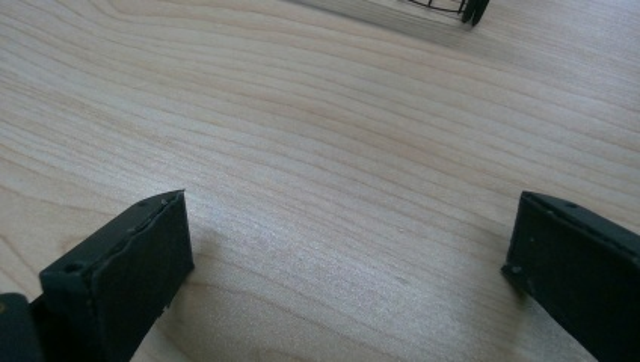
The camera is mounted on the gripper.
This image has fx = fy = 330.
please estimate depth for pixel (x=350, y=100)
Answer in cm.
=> It's about 13 centimeters away.
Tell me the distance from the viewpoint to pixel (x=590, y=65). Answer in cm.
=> I'd say 14 centimeters.
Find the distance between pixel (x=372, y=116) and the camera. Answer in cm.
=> Approximately 12 centimeters.
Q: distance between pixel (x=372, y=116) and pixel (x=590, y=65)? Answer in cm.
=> Around 10 centimeters, point to point.
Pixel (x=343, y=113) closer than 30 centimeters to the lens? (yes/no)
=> Yes
